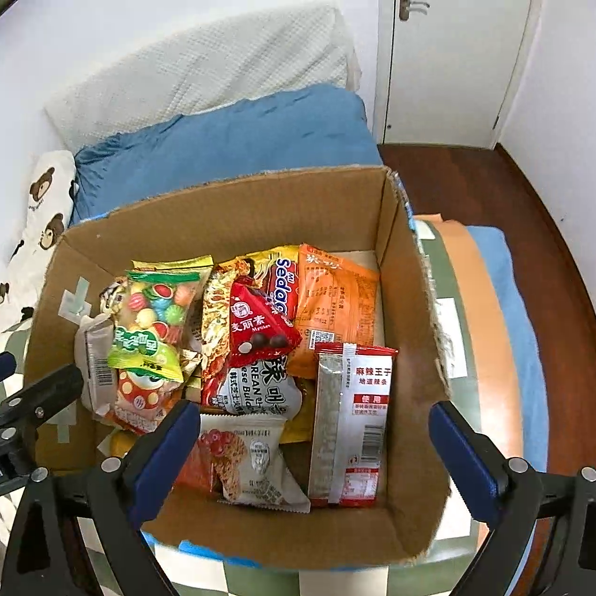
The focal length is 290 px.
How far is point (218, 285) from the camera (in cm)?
26.3
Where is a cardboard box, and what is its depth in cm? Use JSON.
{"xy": [348, 208], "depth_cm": 22.8}
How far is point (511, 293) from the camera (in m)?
0.275
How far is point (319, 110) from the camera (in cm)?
94.8
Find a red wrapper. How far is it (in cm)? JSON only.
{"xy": [261, 333], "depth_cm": 20.0}
